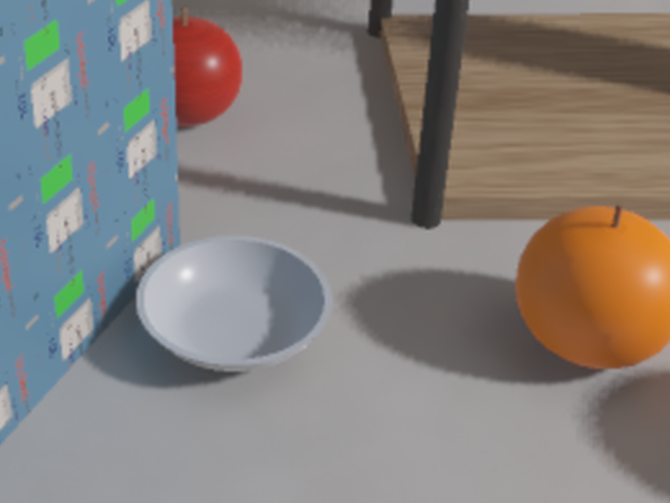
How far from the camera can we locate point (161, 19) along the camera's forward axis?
40.5cm

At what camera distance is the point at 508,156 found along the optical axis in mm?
536

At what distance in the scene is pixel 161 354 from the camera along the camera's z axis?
0.432 m

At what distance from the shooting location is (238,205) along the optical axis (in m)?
0.513

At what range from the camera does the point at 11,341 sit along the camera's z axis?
37.5 centimetres

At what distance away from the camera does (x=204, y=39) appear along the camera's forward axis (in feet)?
1.752

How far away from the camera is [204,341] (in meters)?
0.433

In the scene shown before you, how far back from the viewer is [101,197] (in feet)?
1.325
